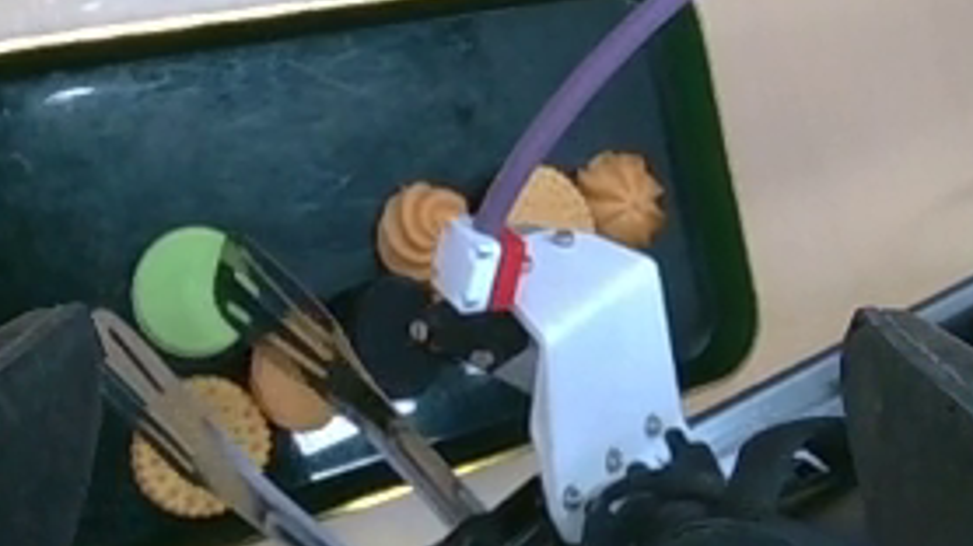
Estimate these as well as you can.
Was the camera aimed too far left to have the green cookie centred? no
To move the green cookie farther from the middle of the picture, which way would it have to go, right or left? left
